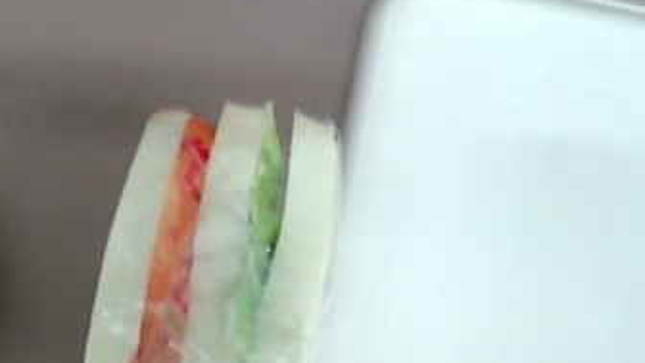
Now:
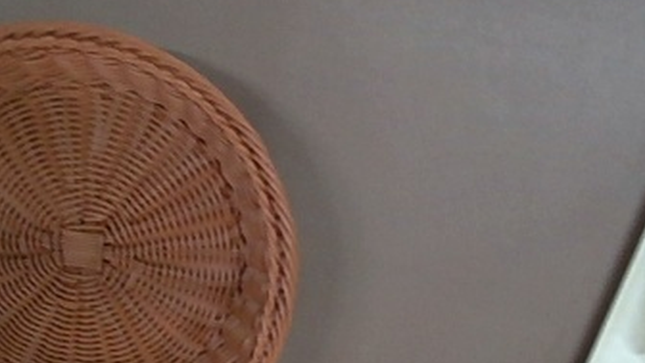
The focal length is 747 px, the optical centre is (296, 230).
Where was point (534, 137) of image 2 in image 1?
[186, 63]
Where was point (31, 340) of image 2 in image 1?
out of view
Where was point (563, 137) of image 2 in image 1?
[223, 58]
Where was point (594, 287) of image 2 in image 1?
hidden
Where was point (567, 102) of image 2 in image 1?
[218, 12]
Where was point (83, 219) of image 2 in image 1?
out of view
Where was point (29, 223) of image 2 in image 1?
out of view
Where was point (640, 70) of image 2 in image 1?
out of view
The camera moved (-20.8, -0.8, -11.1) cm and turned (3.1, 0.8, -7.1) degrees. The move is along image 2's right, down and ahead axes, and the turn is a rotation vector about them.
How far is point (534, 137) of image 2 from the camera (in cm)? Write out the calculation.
In image 1: (186, 63)
Lens distortion: small
With the camera's turn undone = (186, 63) rotated by (-3.1, -0.8, 7.1) degrees = (195, 92)
Shift in x = 195 - 534 = -339 px
Pixels from centre = 195 - 296 = -101 px
Depth = (focal length * move right - pixels from centre * move ahead) / shift = (747 * (-20.8) - (-101) * (-11.1)) / (-339) = (-15537.6 - 1121.1) / (-339) = -16658.7 / (-339) = 49.1 cm
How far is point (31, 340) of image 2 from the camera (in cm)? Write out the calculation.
In image 1: out of view, so can't triangulate
Estimated depth ~ 52.1 cm
